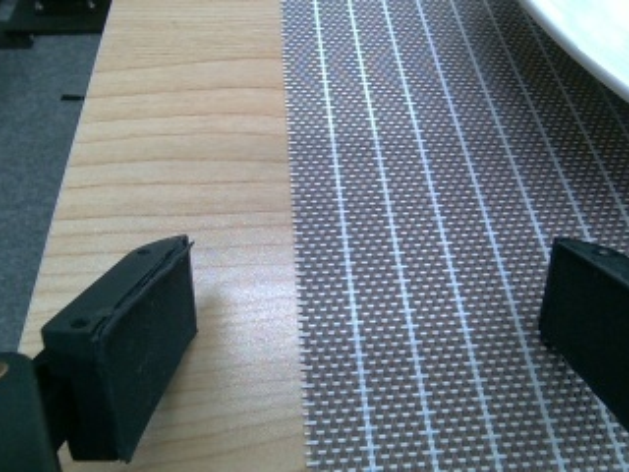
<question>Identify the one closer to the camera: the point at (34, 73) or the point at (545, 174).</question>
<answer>point at (545, 174)</answer>
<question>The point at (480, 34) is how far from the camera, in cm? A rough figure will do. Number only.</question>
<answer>15</answer>
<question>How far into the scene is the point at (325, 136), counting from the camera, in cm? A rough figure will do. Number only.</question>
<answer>13</answer>
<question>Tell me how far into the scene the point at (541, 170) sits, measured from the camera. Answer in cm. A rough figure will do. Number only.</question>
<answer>12</answer>
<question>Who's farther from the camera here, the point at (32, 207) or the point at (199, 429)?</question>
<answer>point at (32, 207)</answer>
